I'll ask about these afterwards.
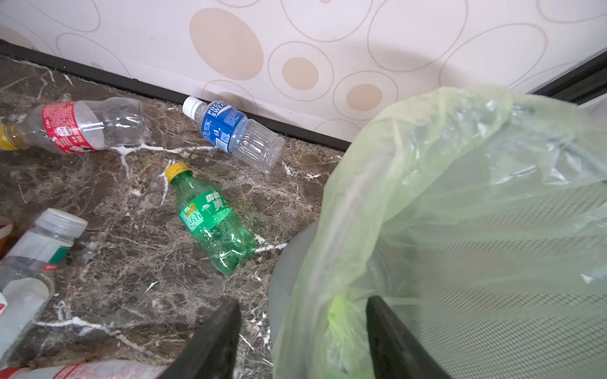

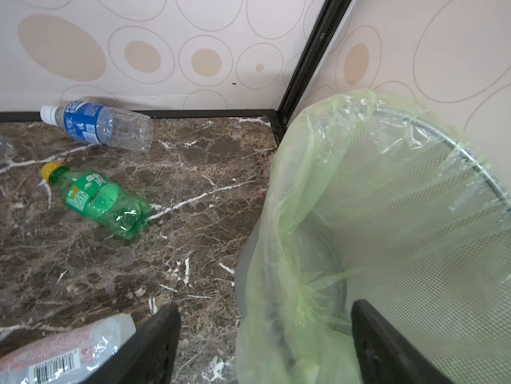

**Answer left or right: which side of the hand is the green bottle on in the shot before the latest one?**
Left

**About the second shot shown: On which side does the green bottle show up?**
Left

